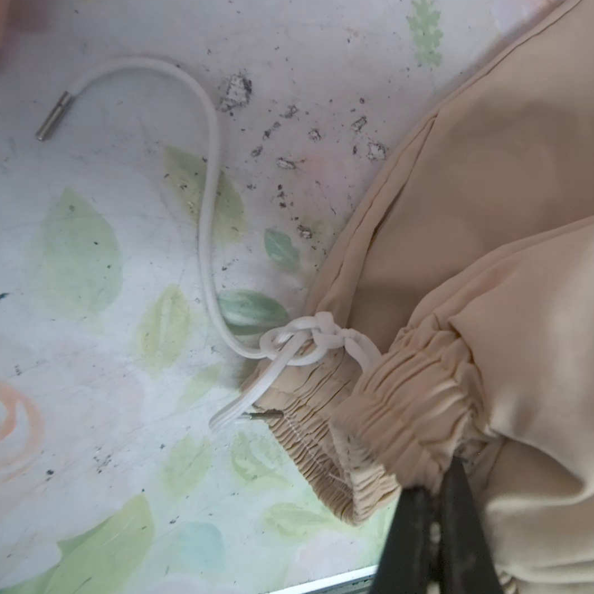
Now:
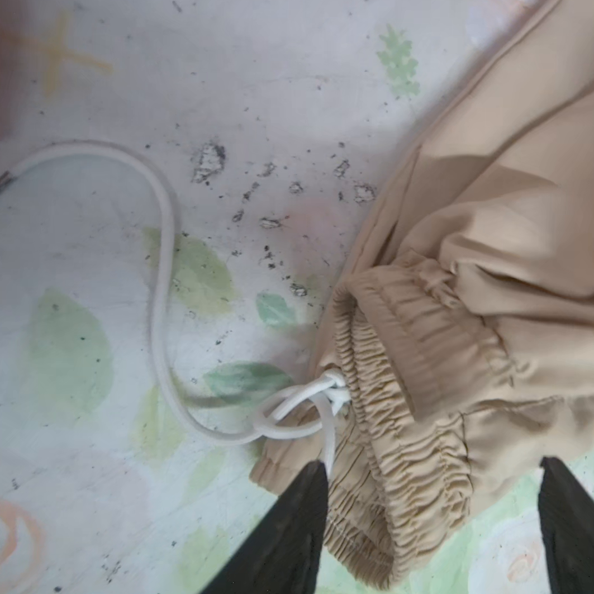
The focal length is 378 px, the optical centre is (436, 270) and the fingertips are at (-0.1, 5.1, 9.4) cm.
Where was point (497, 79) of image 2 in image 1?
[513, 65]
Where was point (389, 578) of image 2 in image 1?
[351, 510]
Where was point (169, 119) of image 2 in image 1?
[201, 43]
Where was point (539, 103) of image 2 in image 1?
[548, 96]
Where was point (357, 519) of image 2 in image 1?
[328, 448]
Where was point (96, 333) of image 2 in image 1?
[109, 240]
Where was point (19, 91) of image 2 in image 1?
out of view
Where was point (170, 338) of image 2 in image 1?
[180, 257]
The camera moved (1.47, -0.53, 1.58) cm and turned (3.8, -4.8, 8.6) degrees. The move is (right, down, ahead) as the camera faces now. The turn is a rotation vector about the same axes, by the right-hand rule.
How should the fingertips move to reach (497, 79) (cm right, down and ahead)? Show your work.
Same point in image 1: (513, 65)
Lens distortion: small, but non-square pixels can throw off triangulation
Depth by eye: about 21.7 cm
Right of the camera: about 3.5 cm
Down from the camera: about -10.3 cm
From the fingertips = (right, down, depth) - fingertips = (3.5, -10.3, 21.7) - (-0.1, 5.1, 9.4) = (3.6, -15.4, 12.3) cm
Between the fingers? no
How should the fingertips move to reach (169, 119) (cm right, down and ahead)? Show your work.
Same point in image 1: (201, 43)
Lens distortion: small
Without the rotation = (201, 43) rotated by (-3.8, 4.8, -8.6) degrees = (223, 118)
Disparity in x = 223 - 169 = 54 px
Pixels from centre = 223 - 436 = -213 px
Depth = (focal length * move right - pixels from centre * move ahead) / disparity = (378 * 1.47 - (-213) * 1.58) / 54 = (555.66 - (-336.54)) / 54 = 892.2 / 54 = 16.5 cm
Right of the camera: about -11.7 cm
Down from the camera: about -6.2 cm
From the fingertips = (right, down, depth) - fingertips = (-11.7, -6.2, 16.5) - (-0.1, 5.1, 9.4) = (-11.6, -11.3, 7.1) cm
Between the fingers? no
